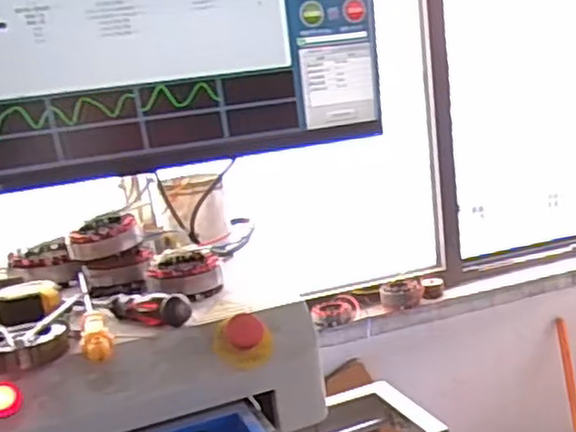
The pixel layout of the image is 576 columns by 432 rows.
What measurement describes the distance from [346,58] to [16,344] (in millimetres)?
486

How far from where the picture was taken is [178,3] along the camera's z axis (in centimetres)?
78.6

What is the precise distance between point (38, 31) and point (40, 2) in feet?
0.10

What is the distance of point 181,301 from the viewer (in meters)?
0.71

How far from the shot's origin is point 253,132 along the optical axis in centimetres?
85.2

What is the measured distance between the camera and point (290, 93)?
2.788 ft

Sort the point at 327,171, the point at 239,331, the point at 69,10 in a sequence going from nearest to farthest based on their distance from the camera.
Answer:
the point at 239,331
the point at 69,10
the point at 327,171

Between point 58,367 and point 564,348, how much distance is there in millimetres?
1317

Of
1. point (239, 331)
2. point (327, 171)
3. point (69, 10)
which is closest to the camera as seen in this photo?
point (239, 331)

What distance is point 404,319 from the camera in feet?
5.11

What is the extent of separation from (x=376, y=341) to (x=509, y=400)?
424mm

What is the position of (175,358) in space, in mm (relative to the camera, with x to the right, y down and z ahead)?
(-107, 139, 680)

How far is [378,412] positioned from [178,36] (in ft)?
1.57

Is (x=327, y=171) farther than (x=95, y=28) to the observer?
Yes

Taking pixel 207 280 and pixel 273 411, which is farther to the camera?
pixel 207 280

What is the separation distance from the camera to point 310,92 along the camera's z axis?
851mm

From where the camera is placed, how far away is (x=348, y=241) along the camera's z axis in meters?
1.62

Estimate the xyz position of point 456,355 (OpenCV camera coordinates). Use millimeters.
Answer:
(407, 336, 1612)

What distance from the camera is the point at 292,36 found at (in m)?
0.83

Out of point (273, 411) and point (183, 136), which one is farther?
point (183, 136)

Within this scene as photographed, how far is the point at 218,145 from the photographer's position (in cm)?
84.9

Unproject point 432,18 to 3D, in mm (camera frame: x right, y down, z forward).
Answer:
(328, -442, 1565)
